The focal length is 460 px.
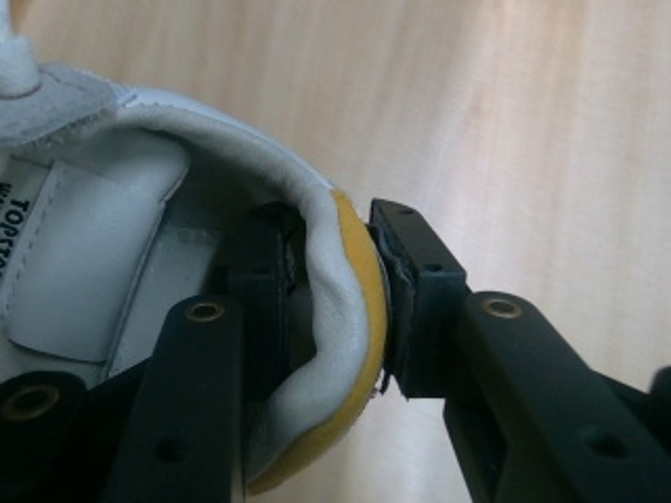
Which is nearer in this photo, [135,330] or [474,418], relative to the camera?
[474,418]

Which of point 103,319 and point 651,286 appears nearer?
point 103,319

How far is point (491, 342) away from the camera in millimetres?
70

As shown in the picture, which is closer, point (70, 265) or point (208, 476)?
point (208, 476)

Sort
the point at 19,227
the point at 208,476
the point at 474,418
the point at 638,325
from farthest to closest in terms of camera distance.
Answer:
the point at 638,325 → the point at 19,227 → the point at 474,418 → the point at 208,476

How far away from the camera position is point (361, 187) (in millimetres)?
177

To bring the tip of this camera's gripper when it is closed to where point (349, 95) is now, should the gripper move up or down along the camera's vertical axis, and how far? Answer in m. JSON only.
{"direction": "up", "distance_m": 0.065}

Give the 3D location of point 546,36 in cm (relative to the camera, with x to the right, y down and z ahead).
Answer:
(8.9, -9.1, 20.0)

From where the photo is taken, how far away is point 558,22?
0.20m

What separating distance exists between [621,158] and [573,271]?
0.173 ft

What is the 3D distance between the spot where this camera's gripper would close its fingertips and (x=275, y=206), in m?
0.02

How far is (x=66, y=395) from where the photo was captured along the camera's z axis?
0.06 m

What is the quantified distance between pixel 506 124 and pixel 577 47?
50mm

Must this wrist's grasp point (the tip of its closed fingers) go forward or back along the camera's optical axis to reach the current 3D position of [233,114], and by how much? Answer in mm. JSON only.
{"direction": "forward", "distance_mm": 66}

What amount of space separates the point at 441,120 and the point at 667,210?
9.6 cm

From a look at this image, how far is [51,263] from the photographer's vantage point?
0.326 feet

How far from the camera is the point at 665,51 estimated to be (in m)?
0.20

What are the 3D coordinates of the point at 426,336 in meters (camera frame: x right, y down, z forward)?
(0.017, 0.016, 0.086)

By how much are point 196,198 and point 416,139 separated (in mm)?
99

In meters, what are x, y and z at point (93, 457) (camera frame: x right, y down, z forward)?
(-0.033, 0.028, 0.059)

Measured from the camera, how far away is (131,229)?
107 millimetres

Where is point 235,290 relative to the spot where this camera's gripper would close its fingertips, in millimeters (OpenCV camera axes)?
(-18, 5, -32)

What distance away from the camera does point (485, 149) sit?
18.6 centimetres

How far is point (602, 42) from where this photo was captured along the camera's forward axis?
20.2 cm

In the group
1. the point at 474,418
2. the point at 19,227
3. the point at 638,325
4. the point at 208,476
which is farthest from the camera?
the point at 638,325

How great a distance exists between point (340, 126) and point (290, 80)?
0.093 feet

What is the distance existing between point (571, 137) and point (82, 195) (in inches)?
7.14
